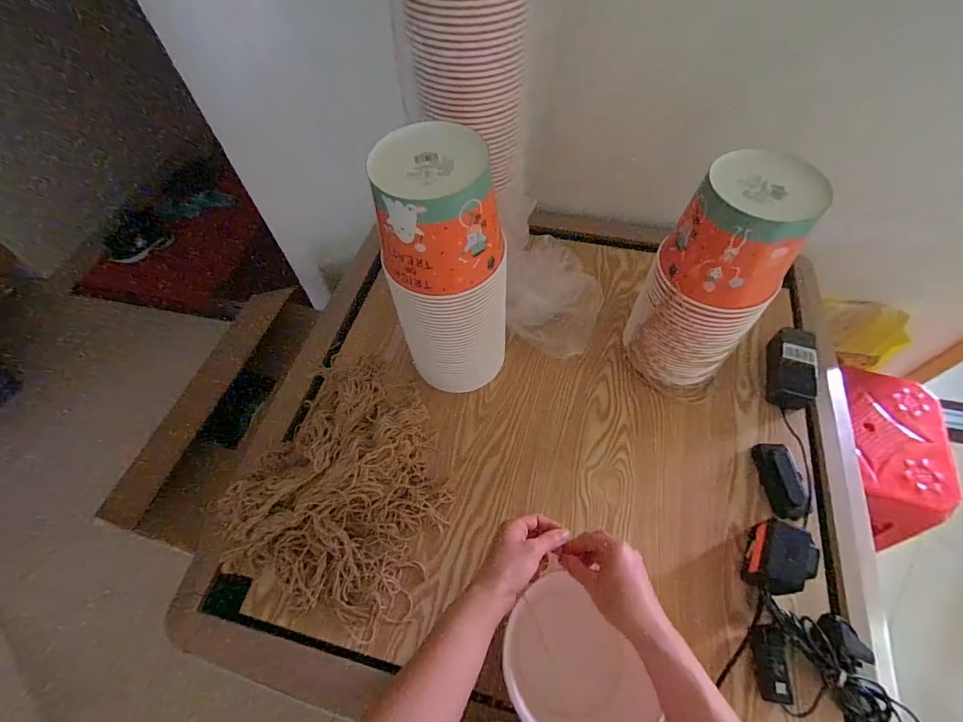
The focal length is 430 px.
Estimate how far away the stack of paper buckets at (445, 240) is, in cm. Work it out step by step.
Edges: (421, 122), (467, 392)
True span ≈ 37.2 cm
Apparent span = sqrt((467 - 421)^2 + (392 - 122)^2) = 274 px
Distance = focal length * true span / apparent span = 430 * 37.2 / 274 = 58.4 cm
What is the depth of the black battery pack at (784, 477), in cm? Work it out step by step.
Edges: (764, 443), (798, 519)
True span ≈ 12.2 cm
Apparent span = sqrt((798 - 764)^2 + (519 - 443)^2) = 83 px
Distance = focal length * true span / apparent span = 430 * 12.2 / 83 = 63.2 cm
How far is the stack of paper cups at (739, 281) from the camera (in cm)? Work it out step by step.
Edges: (793, 156), (649, 380)
True span ≈ 37.9 cm
Apparent span = sqrt((793 - 649)^2 + (380 - 156)^2) = 266 px
Distance = focal length * true span / apparent span = 430 * 37.9 / 266 = 61.3 cm
